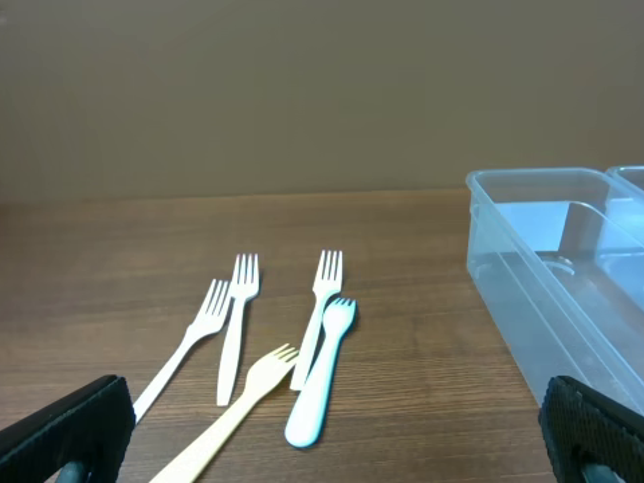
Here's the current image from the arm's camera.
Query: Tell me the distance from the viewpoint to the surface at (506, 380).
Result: approximately 12.3 inches
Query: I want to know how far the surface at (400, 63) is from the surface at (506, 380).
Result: approximately 15.6 inches
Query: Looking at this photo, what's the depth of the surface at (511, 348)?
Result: approximately 13.1 inches
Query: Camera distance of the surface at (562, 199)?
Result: approximately 16.1 inches
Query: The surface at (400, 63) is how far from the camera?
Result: approximately 21.1 inches
